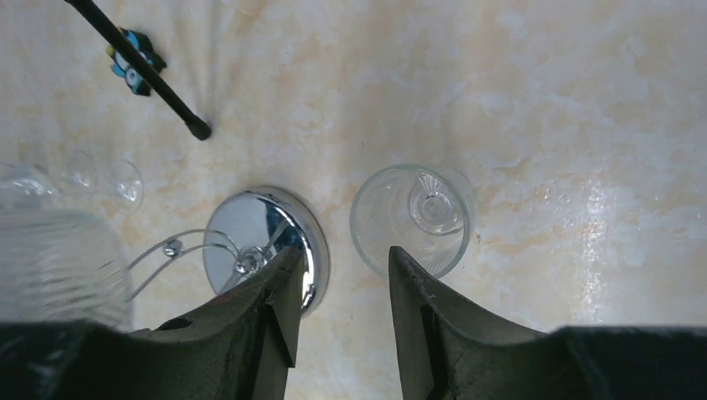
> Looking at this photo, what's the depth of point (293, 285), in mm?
~111 mm
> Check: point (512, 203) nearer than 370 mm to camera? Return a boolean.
true
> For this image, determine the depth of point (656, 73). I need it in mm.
~237 mm
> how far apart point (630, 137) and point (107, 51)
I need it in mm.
~530 mm
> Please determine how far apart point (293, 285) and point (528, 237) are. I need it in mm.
~229 mm
